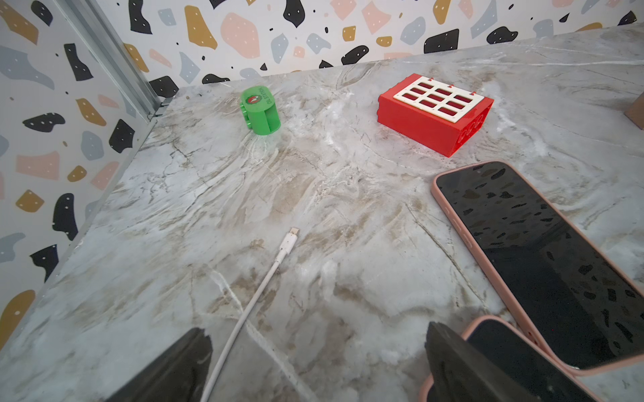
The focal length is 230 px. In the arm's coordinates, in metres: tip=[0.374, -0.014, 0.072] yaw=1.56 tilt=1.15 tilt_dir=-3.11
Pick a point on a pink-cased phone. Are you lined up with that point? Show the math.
Pink-cased phone: pixel (528, 328)
Where the gripper would land if lowered vertically: (327, 359)
Offset right in the image: about 0.122 m
Offset up in the image: about 0.011 m
Image right, in the arm's axes = (cos(yaw), sin(yaw)) = (cos(1.56), sin(1.56)) = (0.011, 1.000)
Image up, in the arm's axes = (-sin(yaw), cos(yaw)) = (-1.000, 0.011)
Move = offset right * image right + offset up * image up = 0.122 * (0.011, 1.000) + 0.011 * (-1.000, 0.011) = (-0.010, 0.122) m
Target = tip + move = (0.374, -0.014) + (-0.010, 0.122) = (0.364, 0.108) m
Length of the move = sqrt((-0.010)^2 + 0.122^2) = 0.122 m
Lined up (within 0.02 m)? 0.122 >= 0.02, so no
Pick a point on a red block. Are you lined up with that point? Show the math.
Red block: pixel (421, 120)
Where the gripper would land if lowered vertically: (327, 359)
Offset right in the image: about 0.106 m
Offset up in the image: about 0.192 m
Image right, in the arm's axes = (cos(yaw), sin(yaw)) = (cos(1.56), sin(1.56)) = (0.011, 1.000)
Image up, in the arm's axes = (-sin(yaw), cos(yaw)) = (-1.000, 0.011)
Move = offset right * image right + offset up * image up = 0.106 * (0.011, 1.000) + 0.192 * (-1.000, 0.011) = (-0.191, 0.108) m
Target = tip + move = (0.374, -0.014) + (-0.191, 0.108) = (0.183, 0.094) m
Length of the move = sqrt((-0.191)^2 + 0.108^2) = 0.219 m
Lined up (within 0.02 m)? 0.219 >= 0.02, so no
